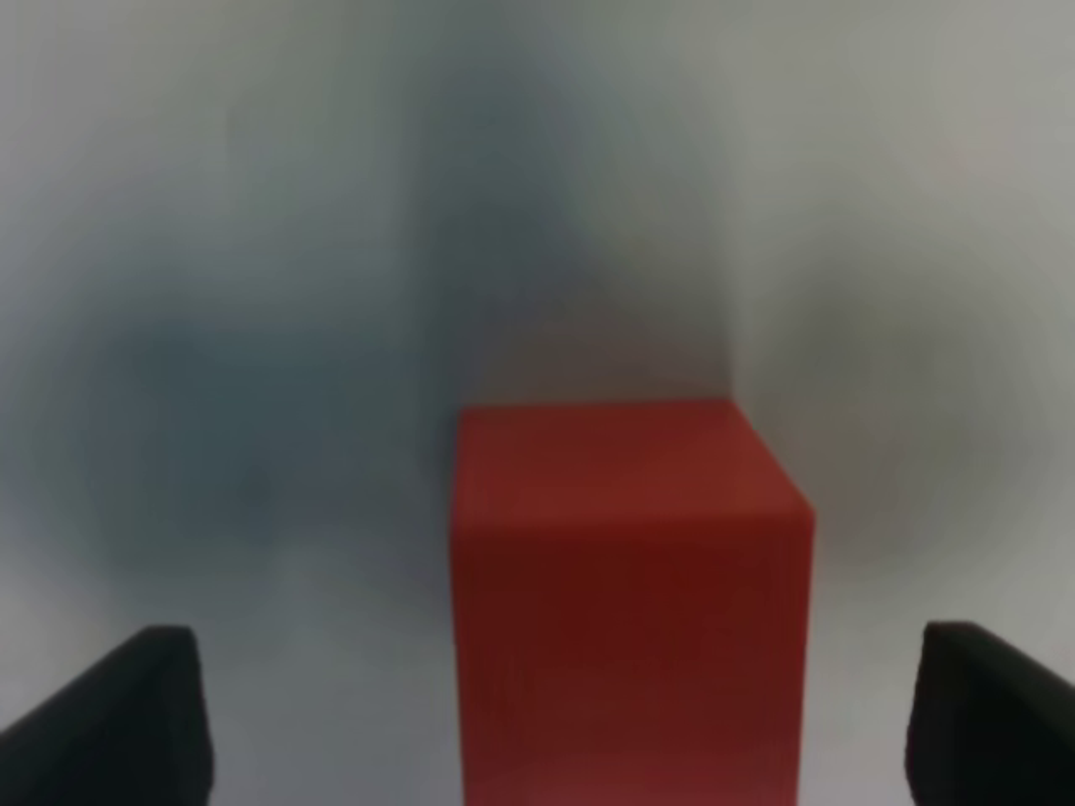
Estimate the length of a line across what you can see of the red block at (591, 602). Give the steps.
Real size ≈ 4.1 cm
Edge pixels: (454, 602), (808, 602)
Apparent size = 808 - 454 = 354 px
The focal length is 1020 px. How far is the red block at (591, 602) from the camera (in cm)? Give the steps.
Depth = focal length * real size / apparent size = 1020 * 4.1 / 354 = 11.8 cm
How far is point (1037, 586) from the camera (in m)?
0.17
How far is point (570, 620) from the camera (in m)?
0.12
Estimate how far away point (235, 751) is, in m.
0.17
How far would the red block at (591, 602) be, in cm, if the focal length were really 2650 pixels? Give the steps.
Depth = focal length * real size / apparent size = 2650 * 4.1 / 354 = 30.7 cm
